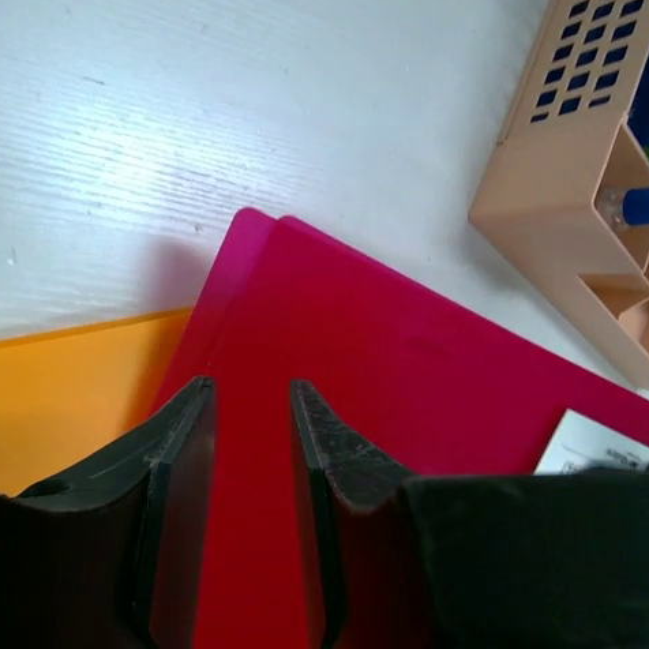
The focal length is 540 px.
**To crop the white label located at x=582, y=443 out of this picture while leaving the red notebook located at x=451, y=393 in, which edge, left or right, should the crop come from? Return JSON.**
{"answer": "right"}

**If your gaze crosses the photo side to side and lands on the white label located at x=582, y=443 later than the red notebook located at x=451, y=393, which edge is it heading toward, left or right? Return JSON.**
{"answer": "right"}

